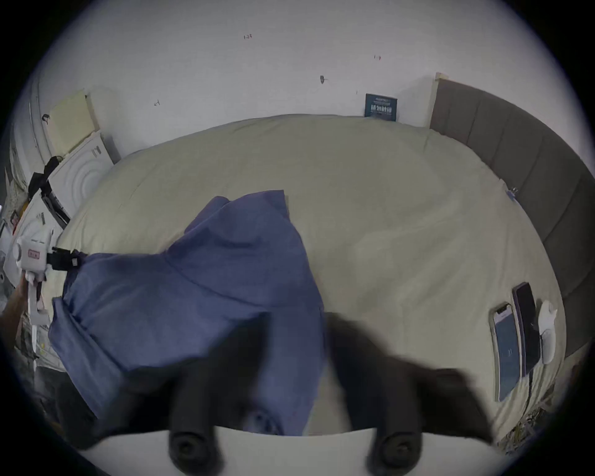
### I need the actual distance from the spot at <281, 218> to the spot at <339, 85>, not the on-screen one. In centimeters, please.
85.2 cm

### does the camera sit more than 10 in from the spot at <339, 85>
Yes

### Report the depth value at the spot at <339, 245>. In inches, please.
8.3 in

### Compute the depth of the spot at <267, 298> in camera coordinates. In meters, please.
0.167 m

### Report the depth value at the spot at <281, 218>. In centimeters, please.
22.6 cm

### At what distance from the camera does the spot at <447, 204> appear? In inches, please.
9.5 in

